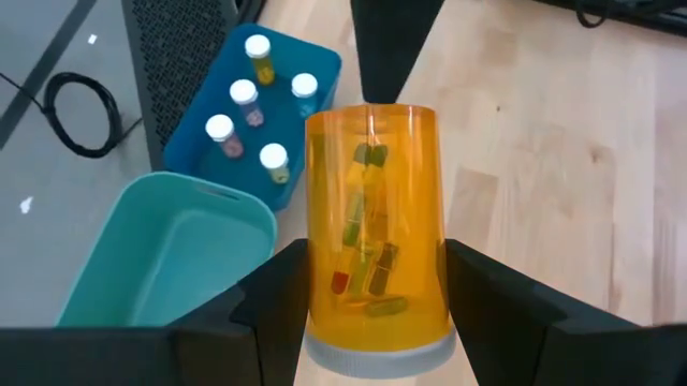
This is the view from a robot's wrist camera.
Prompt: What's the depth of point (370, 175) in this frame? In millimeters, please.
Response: Approximately 88mm.

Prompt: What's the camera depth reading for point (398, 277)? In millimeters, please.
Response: Approximately 87mm.

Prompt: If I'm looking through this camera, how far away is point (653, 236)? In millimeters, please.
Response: Approximately 396mm.

